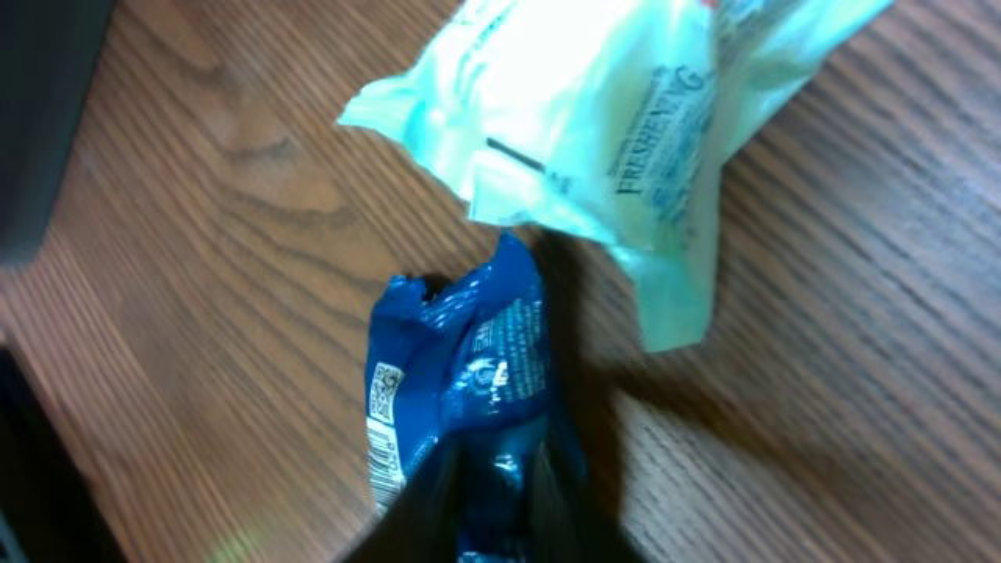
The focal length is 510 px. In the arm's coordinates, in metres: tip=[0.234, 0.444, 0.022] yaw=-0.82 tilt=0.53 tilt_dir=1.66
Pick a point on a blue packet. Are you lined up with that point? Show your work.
Blue packet: at (460, 382)
Spot straight below the gripper: (494, 465)
Error right in the picture ≈ -0.004 m
Error up in the picture ≈ 0.018 m
Picture right, in the arm's axes = (cos(yaw), sin(yaw)) = (cos(-0.82), sin(-0.82)) = (0.682, -0.731)
Picture up, in the arm's axes = (-sin(yaw), cos(yaw)) = (0.731, 0.682)
Move = error right · picture right + error up · picture up = -0.004 · (0.682, -0.731) + 0.018 · (0.731, 0.682) = (0.010, 0.015) m
Goal = tip + move = (0.234, 0.444) + (0.010, 0.015) = (0.244, 0.459) m
Distance to move = √(0.010² + 0.015²) = 0.018 m
Lined up (within 0.02 m)? 0.018 < 0.02, so yes
